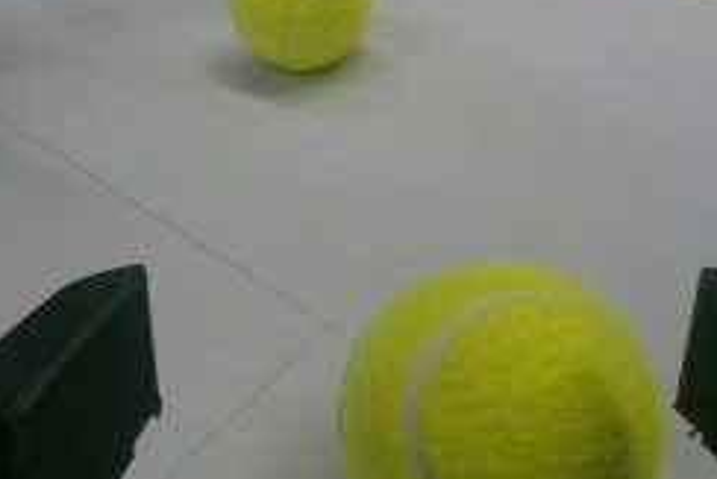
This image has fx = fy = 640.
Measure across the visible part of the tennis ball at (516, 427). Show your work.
Physical size ≈ 6.0 cm
Opposite edges: (342, 427), (662, 427)
Apparent size = 662 - 342 = 320 px
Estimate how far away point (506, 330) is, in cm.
11.4
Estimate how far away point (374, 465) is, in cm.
11.9
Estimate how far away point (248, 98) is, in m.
0.297
